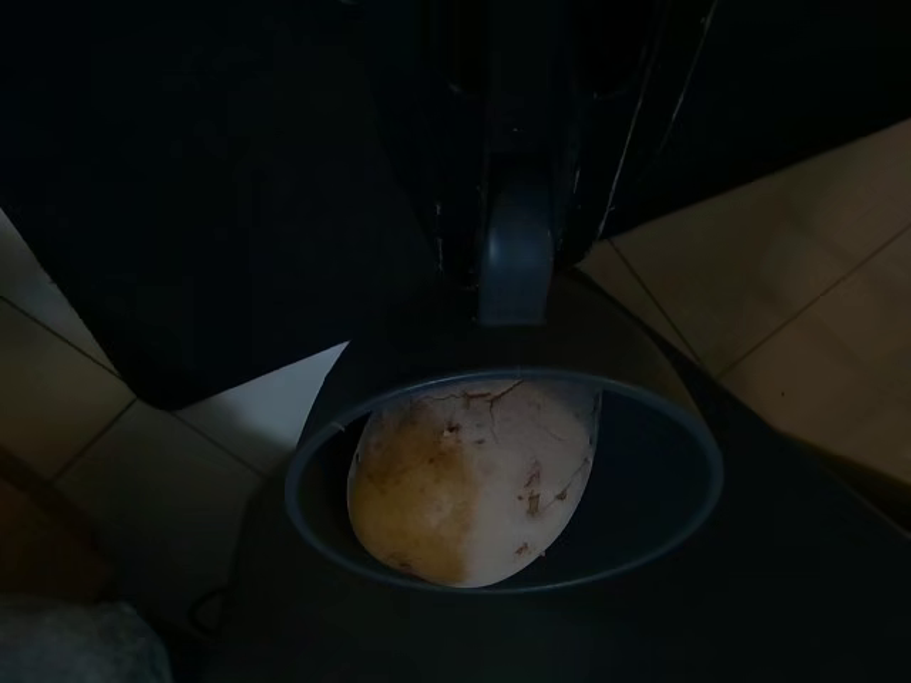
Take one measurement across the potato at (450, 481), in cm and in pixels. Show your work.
Real size ≈ 5.4 cm
Opposite edges: (350, 477), (584, 487)
Apparent size = √((584 − 350)² + (487 − 477)²) = 234 px
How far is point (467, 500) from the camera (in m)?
0.110
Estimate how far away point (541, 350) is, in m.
0.086
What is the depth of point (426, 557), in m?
0.118
